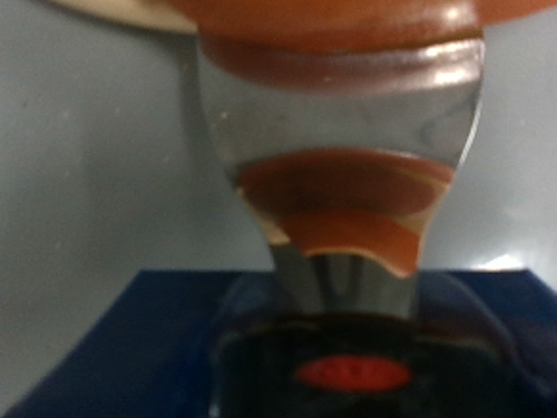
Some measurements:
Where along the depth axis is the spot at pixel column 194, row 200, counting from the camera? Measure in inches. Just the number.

5

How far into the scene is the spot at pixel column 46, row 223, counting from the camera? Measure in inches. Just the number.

5

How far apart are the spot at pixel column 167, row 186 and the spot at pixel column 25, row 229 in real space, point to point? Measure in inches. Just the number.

1

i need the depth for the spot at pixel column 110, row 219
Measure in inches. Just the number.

5

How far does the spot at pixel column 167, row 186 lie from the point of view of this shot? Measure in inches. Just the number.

5

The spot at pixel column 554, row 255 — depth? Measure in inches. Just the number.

4

